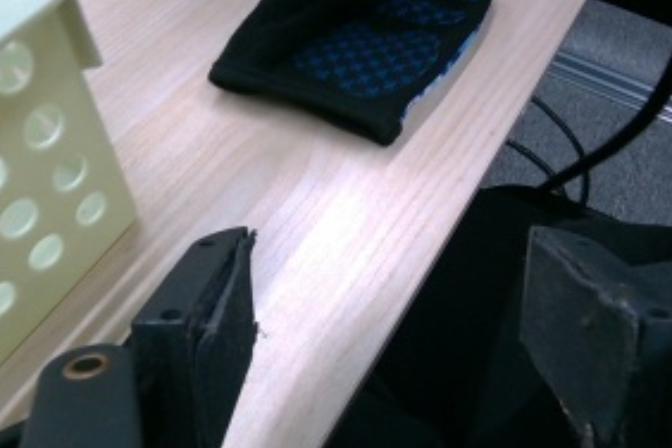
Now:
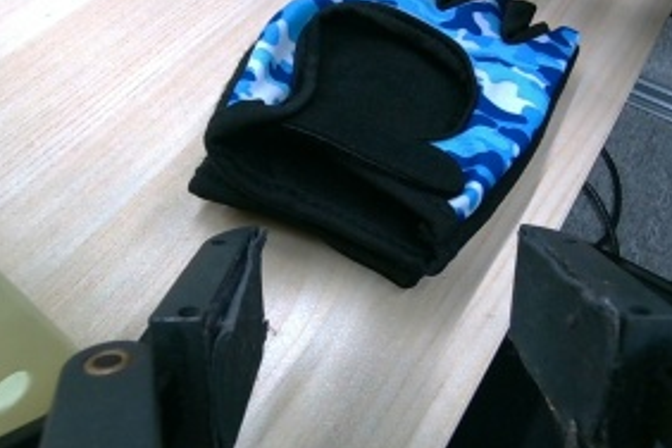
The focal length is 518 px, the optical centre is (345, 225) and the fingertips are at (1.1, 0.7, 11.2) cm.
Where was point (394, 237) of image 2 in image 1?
[370, 110]
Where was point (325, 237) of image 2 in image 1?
[321, 114]
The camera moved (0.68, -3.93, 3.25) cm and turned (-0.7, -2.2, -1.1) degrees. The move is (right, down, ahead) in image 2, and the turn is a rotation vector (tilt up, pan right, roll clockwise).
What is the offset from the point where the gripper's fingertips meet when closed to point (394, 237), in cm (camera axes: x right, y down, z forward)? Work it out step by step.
In image 1: (370, 110)
Lens distortion: small
Without the rotation = (370, 110) rotated by (0.7, 2.2, 1.1) degrees = (392, 104)
Parallax in y = 104 - 237 = -133 px
Pixels from centre = 104 - 225 = -121 px
Depth = (focal length * move down - pixels from centre * move ahead) / parallax = (518 * (-3.93) - (-121) * 3.25) / (-133) = (-2035.74 - (-393.25)) / (-133) = -1642.49 / (-133) = 12.3 cm
Right of the camera = (x - centre x) * depth / focal length = (394 - 345) * 12.3 / 518 = 1.2 cm
Down from the camera = (y - centre y) * depth / focal length = (237 - 225) * 12.3 / 518 = 0.3 cm
From the fingertips = (right, down, depth) - fingertips = (1.2, 0.3, 12.3) - (1.1, 0.7, 11.2) = (0.1, -0.4, 1.1) cm
Is that point where the fingertips would close? maybe
